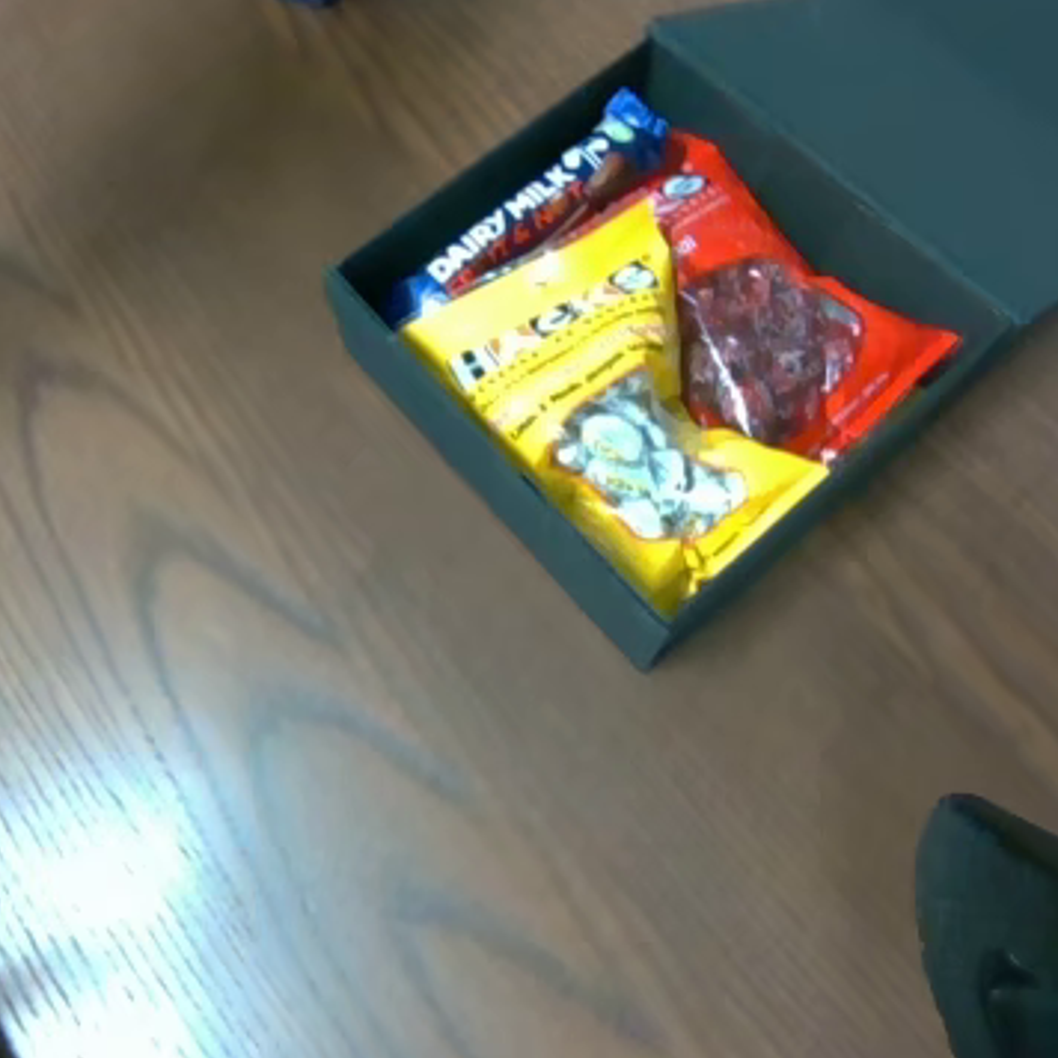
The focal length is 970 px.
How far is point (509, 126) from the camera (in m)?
0.504
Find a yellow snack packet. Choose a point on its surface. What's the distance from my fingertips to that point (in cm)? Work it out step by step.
Where the fingertips would meet: pixel (429, 875), depth ~ 9.5 cm
Yellow snack packet: pixel (548, 346), depth ~ 37.6 cm
Forward = object depth - fingertip depth = 37.6 - 9.5 = 28.1 cm
Right of the fingertips ~ 4.6 cm
Down from the fingertips ~ -10.3 cm
Straight-line distance = sqrt(forward**2 + right**2 + down**2) = sqrt(28.1**2 + 4.6**2 + (-10.3)**2) = 30.3 cm
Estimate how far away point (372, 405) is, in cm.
45.7
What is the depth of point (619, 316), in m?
0.370
